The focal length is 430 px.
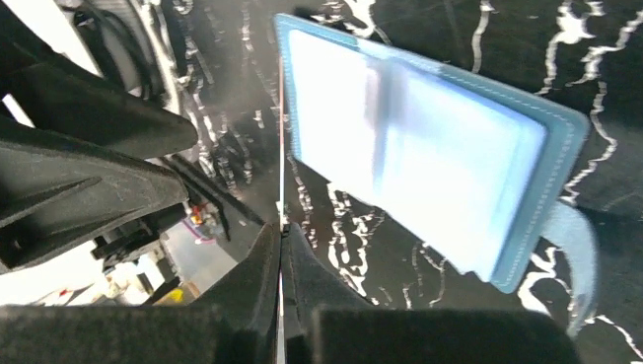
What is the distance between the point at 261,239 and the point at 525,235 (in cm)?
12.5

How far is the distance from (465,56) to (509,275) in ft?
0.348

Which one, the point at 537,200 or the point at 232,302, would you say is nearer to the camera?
the point at 232,302

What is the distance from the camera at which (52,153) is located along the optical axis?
151 mm

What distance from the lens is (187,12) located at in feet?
1.041

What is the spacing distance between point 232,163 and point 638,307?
0.326 meters

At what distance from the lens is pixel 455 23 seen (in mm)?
168

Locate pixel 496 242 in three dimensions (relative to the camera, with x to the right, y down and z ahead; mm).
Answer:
(78, 27, 199)

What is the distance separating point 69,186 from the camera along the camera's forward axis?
0.163 metres

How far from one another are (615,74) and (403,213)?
0.123 m

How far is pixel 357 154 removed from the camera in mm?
243

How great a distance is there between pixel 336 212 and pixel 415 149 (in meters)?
0.118

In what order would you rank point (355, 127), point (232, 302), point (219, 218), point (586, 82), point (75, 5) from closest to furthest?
point (232, 302), point (586, 82), point (355, 127), point (75, 5), point (219, 218)

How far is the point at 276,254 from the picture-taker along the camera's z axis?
108 mm

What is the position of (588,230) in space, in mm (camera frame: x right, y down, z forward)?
(101, 18, 170)

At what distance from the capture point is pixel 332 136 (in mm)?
250

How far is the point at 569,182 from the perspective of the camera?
170mm

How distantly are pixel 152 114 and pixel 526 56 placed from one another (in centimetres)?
16.3

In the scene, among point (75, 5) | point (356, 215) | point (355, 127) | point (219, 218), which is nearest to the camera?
point (355, 127)

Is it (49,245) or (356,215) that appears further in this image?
(356,215)

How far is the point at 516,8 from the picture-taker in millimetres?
149

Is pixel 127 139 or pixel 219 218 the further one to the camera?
pixel 219 218

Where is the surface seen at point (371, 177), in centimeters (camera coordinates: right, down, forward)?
(2.8, -0.3, 24.6)
